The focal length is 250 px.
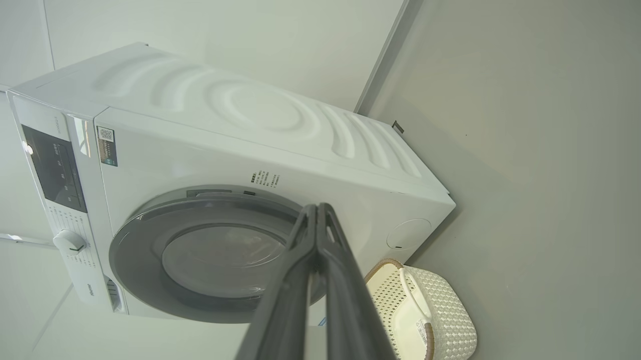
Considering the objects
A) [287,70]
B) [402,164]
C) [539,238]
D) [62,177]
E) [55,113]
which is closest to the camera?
[55,113]

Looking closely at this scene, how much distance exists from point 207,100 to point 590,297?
67.1cm

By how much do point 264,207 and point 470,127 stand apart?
0.515 m

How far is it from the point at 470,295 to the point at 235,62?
95.3 centimetres

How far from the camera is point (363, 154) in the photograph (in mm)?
531

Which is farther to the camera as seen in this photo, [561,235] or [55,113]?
[561,235]

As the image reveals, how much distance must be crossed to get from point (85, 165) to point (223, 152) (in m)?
0.199

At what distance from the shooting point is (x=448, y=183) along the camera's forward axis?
0.622 meters

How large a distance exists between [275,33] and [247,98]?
19.28 inches

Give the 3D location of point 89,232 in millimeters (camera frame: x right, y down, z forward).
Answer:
(-393, 92, 414)

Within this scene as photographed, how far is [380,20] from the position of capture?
2.887 feet

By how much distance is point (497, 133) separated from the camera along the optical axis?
1.740 feet

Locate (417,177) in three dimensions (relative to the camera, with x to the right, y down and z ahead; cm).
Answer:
(22.4, -0.3, 56.2)

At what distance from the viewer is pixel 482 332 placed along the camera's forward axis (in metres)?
0.460

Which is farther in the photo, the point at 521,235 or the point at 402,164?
the point at 402,164

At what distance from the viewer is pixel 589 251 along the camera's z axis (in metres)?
0.342

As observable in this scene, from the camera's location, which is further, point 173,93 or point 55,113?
point 173,93

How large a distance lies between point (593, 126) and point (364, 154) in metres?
0.375

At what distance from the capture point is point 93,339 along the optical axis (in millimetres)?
922

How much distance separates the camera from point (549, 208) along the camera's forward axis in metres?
0.406

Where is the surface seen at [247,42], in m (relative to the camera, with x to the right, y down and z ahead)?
(-0.245, -0.467, 0.845)

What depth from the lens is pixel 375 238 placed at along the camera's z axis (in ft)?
1.853

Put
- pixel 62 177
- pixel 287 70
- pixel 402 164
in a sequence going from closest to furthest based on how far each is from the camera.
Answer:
pixel 62 177 → pixel 402 164 → pixel 287 70
